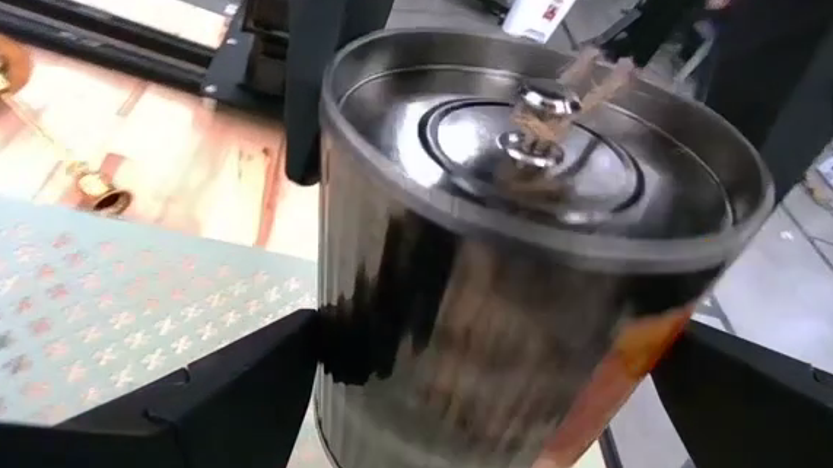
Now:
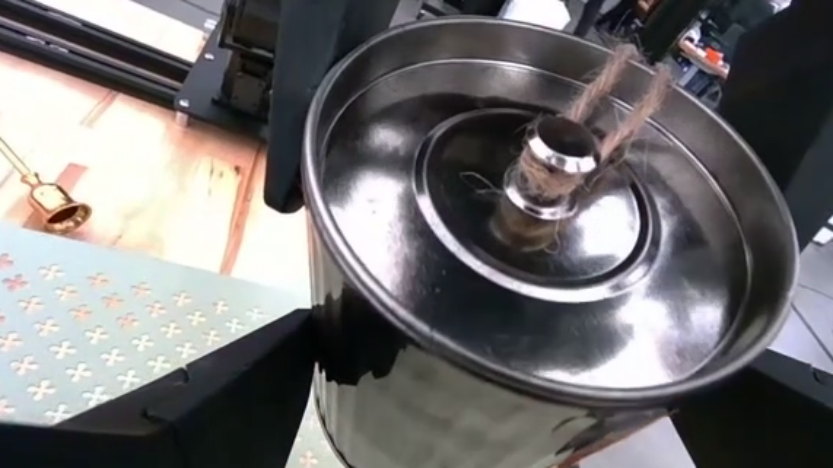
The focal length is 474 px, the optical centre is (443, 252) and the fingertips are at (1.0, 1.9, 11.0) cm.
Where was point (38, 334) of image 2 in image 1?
[97, 306]
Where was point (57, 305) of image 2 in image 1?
[112, 280]
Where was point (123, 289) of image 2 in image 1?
[170, 264]
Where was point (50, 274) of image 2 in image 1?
[103, 253]
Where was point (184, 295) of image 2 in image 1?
[226, 267]
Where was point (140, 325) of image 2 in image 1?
[189, 294]
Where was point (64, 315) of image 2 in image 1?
[119, 289]
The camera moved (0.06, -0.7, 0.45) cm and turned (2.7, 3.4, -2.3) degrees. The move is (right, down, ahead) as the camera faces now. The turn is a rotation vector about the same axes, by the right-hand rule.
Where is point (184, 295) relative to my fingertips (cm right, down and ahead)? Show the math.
Match in image 1: (226, 267)
Lens distortion: small
Corrected for the turn = (226, 267) rotated by (-2.7, -3.4, 2.3) degrees = (190, 281)
Parallax in y = 281 − 295 = -14 px
Pixels from centre = 281 − 252 = 29 px
Depth = (focal length × move down − pixels from centre × move ahead) / parallax = (474 × (-0.7) − 29 × 0.45) / (-14) = (-331.8 − 13.05) / (-14) = -344.85 / (-14) = 24.6 cm
Right of the camera = (x − centre x) × depth / focal length = (184 − 443) × 24.6 / 474 = -13.4 cm
Down from the camera = (y − centre y) × depth / focal length = (295 − 252) × 24.6 / 474 = 2.2 cm
Offset = (right, down, depth) − fingertips = (-13.4, 2.2, 24.6) − (1.0, 1.9, 11.0) = (-14.4, 0.3, 13.6) cm
Would closing now pinch that exact spot? no
